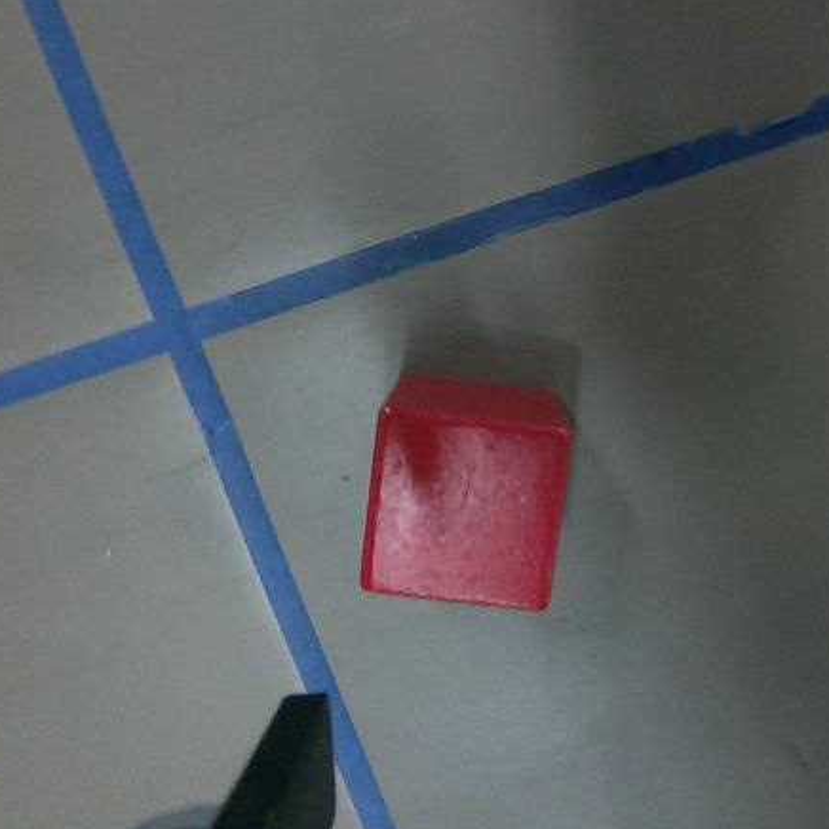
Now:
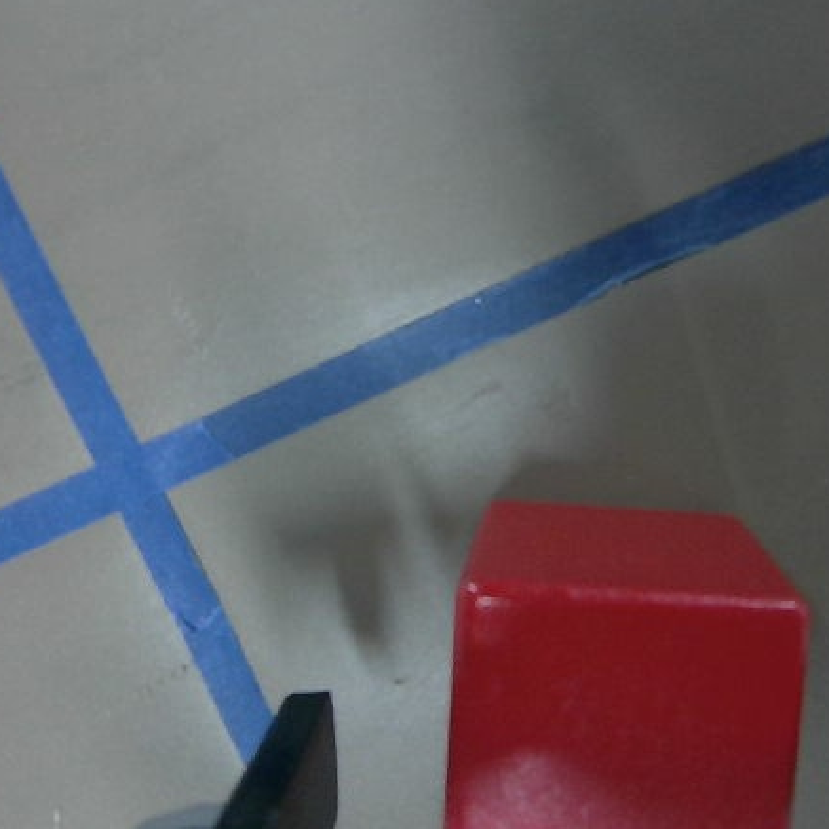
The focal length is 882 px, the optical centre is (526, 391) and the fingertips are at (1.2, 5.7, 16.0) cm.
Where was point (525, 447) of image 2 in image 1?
[436, 334]
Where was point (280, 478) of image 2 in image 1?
[277, 340]
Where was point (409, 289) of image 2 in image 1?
[371, 225]
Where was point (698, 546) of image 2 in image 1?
[524, 401]
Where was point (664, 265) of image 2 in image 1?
[535, 226]
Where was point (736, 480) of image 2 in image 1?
[558, 366]
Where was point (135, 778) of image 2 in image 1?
[165, 530]
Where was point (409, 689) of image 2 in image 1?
[351, 484]
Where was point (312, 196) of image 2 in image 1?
[314, 160]
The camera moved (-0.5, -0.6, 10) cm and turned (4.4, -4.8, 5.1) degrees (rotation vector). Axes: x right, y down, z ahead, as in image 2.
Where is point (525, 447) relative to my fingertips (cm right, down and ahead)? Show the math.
In image 1: (436, 334)
Lens distortion: small
Corrected for the turn = (436, 334) rotated by (-4.4, 4.8, -5.1) degrees = (509, 407)
Disparity in y = 407 - 447 = -40 px
Pixels from centre = 407 - 391 = 16 px
Depth = (focal length · move down - pixels from centre · move ahead) / disparity = (882 · (-0.6) - 16 · 10) / (-40) = (-529.2 - 160) / (-40) = -689.2 / (-40) = 17.2 cm
Right of the camera = (x - centre x) · depth / focal length = (525 - 526) · 17.2 / 882 = 0.0 cm
Down from the camera = (y - centre y) · depth / focal length = (447 - 391) · 17.2 / 882 = 1.1 cm
Offset = (right, down, depth) - fingertips = (0.0, 1.1, 17.2) - (1.2, 5.7, 16.0) = (-1.2, -4.6, 1.2) cm
If I closed now, would that point be between the fingertips? no
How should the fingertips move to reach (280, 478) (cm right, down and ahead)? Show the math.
In image 1: (277, 340)
Lens distortion: small
Corrected for the turn = (277, 340) rotated by (-4.4, 4.8, -5.1) degrees = (355, 427)
Disparity in x = 355 - 280 = 75 px
Pixels from centre = 355 - 526 = -171 px
Depth = (focal length · move right - pixels from centre · move ahead) / disparity = (882 · (-0.5) - (-171) · 10) / 75 = (-441 - (-1710)) / 75 = 1269 / 75 = 16.9 cm
Right of the camera = (x - centre x) · depth / focal length = (280 - 526) · 16.9 / 882 = -4.7 cm
Down from the camera = (y - centre y) · depth / focal length = (478 - 391) · 16.9 / 882 = 1.7 cm
Offset = (right, down, depth) - fingertips = (-4.7, 1.7, 16.9) - (1.2, 5.7, 16.0) = (-5.9, -4.0, 0.9) cm
If I closed now, would that point be between the fingertips? no
